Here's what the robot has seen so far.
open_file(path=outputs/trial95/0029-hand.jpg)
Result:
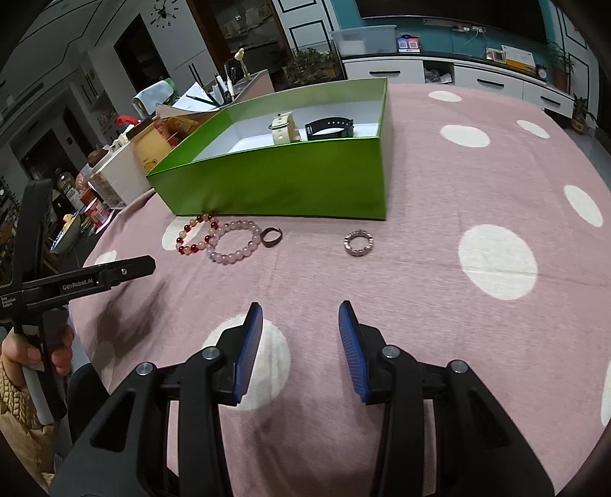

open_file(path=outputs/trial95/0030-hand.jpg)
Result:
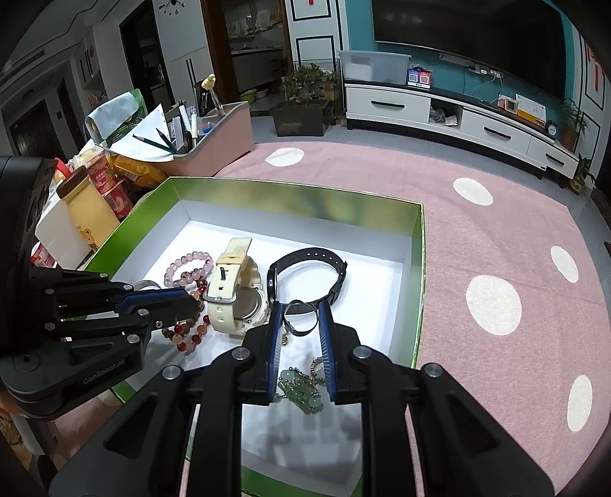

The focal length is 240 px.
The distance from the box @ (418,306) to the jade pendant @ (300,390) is 9.6 centimeters.
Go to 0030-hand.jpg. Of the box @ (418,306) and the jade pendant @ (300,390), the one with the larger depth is the jade pendant.
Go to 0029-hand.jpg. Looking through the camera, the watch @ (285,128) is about 24.3 centimeters away.
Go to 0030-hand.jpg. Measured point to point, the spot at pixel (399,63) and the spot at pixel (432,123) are 48.6 centimeters apart.
